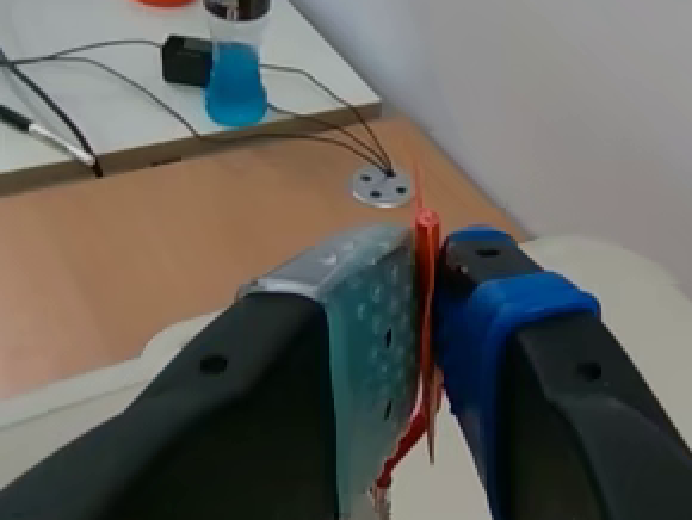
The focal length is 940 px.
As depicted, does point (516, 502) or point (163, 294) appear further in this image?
point (163, 294)

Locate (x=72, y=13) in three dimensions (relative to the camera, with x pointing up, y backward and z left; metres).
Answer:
(0.313, -1.248, 0.338)

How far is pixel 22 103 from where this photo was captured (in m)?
1.09

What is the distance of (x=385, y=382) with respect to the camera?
0.12m

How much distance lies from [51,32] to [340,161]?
40.6cm

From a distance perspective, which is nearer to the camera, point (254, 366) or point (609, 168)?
point (254, 366)

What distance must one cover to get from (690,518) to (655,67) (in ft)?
2.51

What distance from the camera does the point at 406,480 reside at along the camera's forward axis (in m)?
0.50

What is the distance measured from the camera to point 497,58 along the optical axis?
96.7 cm

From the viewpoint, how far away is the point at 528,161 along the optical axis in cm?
96.4

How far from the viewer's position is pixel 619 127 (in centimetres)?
82.8

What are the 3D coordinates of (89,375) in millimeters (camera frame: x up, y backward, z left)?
(-63, -542, 136)

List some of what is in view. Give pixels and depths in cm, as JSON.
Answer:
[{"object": "orange handle", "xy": [428, 258], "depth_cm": 12.7}]

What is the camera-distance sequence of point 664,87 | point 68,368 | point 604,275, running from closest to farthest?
1. point 604,275
2. point 664,87
3. point 68,368

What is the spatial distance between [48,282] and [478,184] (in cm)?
45.7

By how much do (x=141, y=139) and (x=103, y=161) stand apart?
48mm

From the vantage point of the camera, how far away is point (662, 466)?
0.07 m

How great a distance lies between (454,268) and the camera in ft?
0.39
